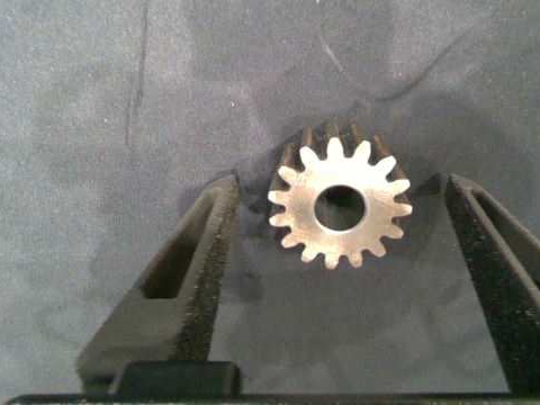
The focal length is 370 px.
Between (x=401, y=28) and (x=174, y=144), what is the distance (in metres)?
0.079

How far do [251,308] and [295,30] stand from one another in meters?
0.105

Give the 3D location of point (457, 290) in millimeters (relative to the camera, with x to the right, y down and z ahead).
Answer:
(75, 35, 139)

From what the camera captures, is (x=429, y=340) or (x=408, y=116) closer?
(x=408, y=116)

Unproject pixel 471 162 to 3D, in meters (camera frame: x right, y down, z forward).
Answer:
(0.068, -0.013, 0.116)

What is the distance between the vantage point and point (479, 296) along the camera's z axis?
0.093 metres

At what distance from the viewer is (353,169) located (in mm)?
96

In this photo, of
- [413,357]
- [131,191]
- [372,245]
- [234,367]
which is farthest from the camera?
[413,357]

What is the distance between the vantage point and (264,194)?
12.9cm

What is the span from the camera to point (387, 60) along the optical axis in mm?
106

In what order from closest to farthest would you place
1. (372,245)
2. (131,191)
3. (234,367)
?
(234,367)
(372,245)
(131,191)

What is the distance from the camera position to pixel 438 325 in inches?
5.78

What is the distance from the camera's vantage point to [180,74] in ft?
0.378

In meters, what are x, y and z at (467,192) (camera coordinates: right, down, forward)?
(0.059, -0.003, 0.103)

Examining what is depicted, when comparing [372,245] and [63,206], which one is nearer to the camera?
[372,245]

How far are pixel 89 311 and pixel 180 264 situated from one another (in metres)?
0.088

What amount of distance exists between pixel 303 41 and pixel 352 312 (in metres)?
0.104

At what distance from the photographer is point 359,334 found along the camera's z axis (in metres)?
0.153

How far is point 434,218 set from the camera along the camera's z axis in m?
0.126

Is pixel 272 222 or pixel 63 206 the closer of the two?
pixel 272 222

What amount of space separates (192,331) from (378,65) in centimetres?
8.9

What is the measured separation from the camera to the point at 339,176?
0.097m

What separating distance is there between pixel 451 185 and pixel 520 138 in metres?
0.028
